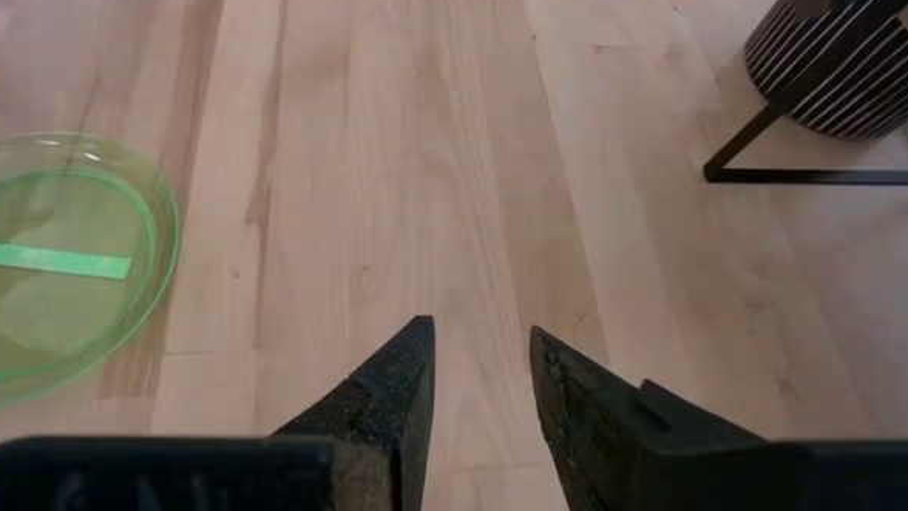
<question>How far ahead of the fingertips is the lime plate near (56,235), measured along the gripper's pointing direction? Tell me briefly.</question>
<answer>I'd say 6.4 in.</answer>
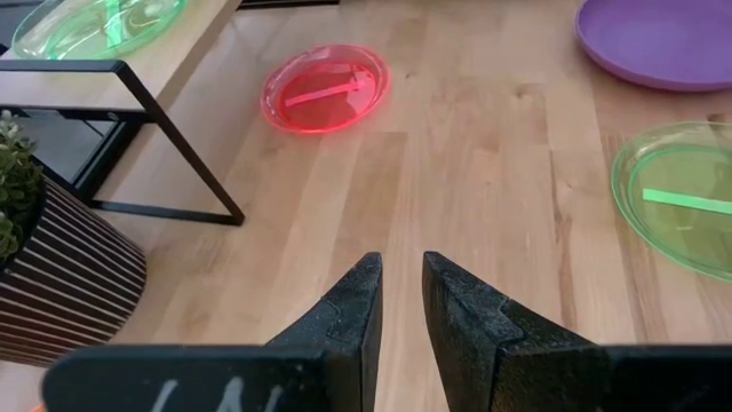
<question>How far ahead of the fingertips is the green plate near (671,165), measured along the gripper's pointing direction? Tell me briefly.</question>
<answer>I'd say 8.7 in.</answer>
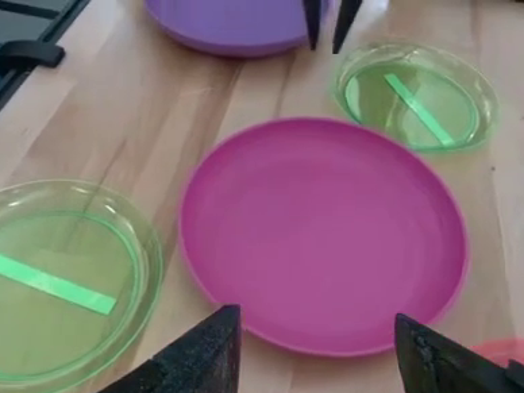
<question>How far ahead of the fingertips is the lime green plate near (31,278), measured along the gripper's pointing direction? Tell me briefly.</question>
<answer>I'd say 6.3 in.</answer>
